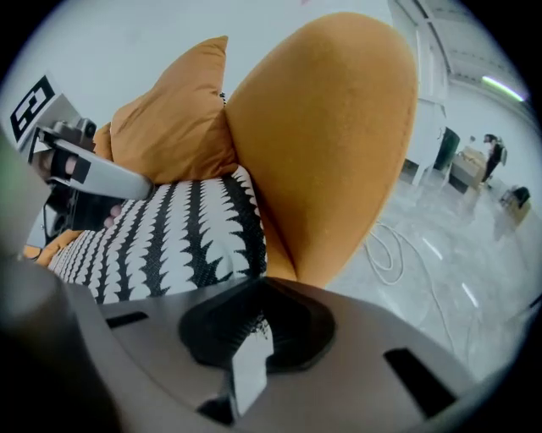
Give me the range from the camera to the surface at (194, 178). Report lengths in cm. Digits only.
25.6
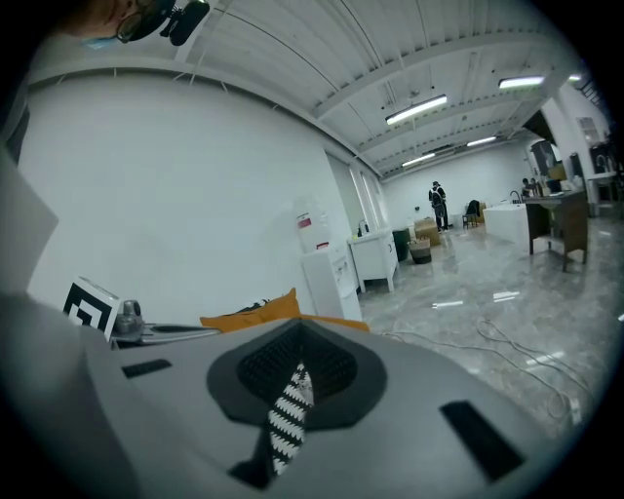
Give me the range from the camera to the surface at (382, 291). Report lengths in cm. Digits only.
181.0
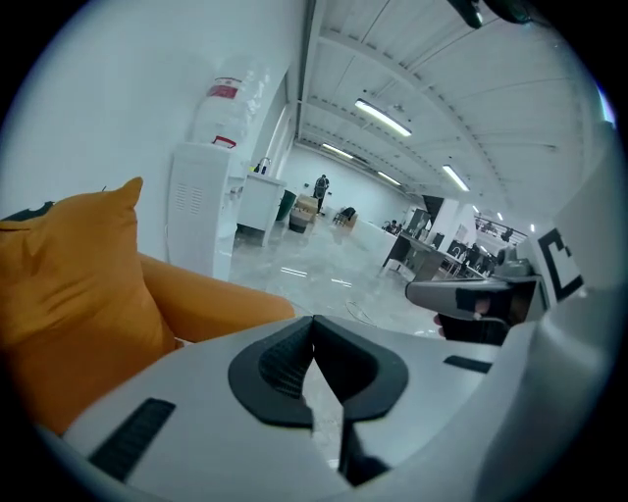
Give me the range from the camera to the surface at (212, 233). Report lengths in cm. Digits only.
58.8
